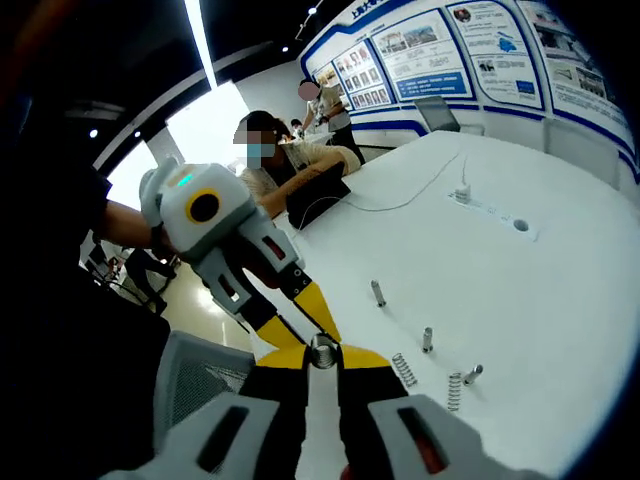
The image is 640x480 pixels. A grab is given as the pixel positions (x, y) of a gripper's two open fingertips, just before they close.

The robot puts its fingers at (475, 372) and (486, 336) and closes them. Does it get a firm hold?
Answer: No

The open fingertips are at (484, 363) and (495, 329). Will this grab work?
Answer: No

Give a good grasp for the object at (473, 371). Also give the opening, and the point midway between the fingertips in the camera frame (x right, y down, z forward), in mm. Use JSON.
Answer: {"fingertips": [[457, 380], [487, 370]], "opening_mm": 41, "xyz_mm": [174, 149, 166]}

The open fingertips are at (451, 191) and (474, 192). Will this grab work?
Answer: Yes

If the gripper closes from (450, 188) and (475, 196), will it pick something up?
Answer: Yes

